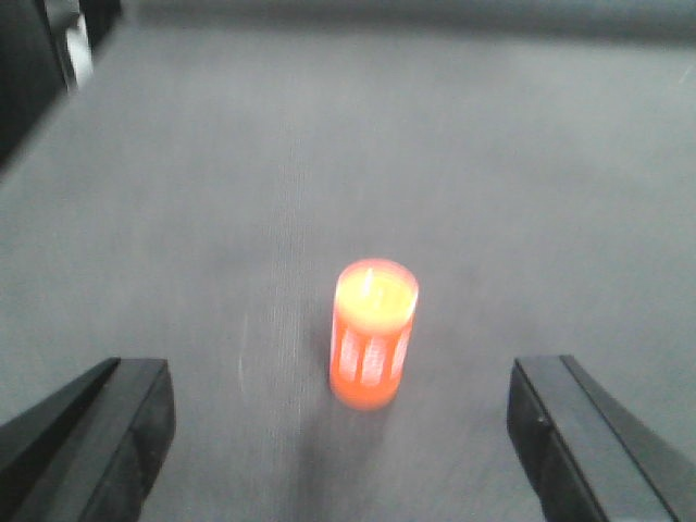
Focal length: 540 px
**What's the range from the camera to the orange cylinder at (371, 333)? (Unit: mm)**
Depth: 272 millimeters.

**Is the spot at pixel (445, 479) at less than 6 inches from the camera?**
no

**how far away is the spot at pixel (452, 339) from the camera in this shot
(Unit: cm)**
Maybe 37 centimeters.

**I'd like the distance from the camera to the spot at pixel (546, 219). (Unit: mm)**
About 473 millimeters.

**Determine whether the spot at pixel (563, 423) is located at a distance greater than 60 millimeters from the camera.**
yes

